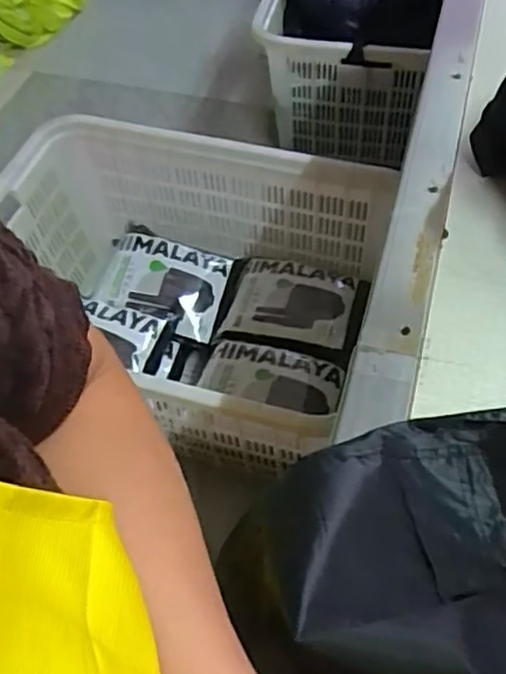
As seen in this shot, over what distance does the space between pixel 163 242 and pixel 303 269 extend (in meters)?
0.314

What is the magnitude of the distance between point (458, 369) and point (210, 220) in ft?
3.327

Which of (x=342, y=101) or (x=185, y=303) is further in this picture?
(x=342, y=101)

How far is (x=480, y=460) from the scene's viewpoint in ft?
1.495

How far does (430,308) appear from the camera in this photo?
54.5 cm

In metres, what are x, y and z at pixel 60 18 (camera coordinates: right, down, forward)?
(-0.597, -0.996, 2.045)

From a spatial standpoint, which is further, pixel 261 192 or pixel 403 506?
pixel 261 192

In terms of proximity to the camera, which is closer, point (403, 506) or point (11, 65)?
point (403, 506)

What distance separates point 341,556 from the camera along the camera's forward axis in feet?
1.228

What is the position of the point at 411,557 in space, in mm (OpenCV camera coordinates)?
(98, 135, 405)

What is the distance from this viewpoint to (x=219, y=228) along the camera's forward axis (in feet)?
4.814

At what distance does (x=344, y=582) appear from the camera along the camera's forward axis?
0.364m

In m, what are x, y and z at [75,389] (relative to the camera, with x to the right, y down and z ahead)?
(-0.078, 0.023, 0.296)

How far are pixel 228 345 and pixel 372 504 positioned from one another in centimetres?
94.7

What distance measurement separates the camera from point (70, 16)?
6.746 ft

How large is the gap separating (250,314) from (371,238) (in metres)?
0.297

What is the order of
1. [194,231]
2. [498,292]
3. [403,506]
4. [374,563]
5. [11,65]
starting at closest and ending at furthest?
1. [374,563]
2. [403,506]
3. [498,292]
4. [194,231]
5. [11,65]

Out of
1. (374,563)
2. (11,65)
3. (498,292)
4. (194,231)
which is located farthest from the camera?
(11,65)

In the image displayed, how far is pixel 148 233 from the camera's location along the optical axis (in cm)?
146.8

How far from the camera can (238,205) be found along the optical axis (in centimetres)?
139.7

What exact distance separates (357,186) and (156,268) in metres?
0.460

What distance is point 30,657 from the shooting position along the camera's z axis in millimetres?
181

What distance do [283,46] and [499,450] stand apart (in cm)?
129.1
